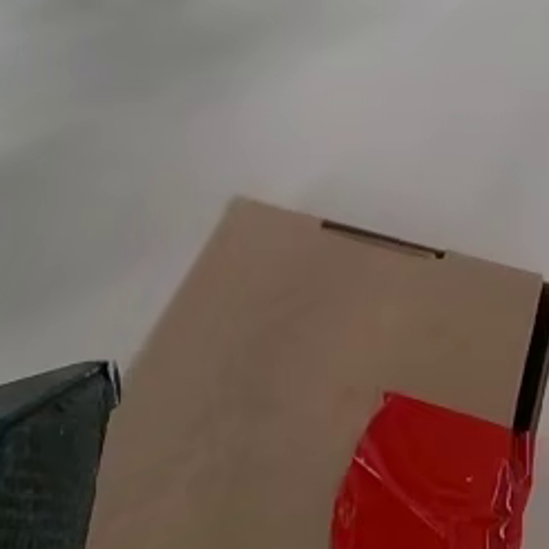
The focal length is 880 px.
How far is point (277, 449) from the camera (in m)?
0.192
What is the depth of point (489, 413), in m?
0.201
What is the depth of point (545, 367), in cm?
21.3
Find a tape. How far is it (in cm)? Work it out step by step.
Location: (434, 498)
Edge pixels: (346, 471), (523, 525)
Apparent size = sqrt((523 - 346)**2 + (525 - 471)**2) = 185 px
Real size ~ 3.9 cm
Distance from the camera = focal length * real size / apparent size = 880 * 3.9 / 185 = 18.6 cm
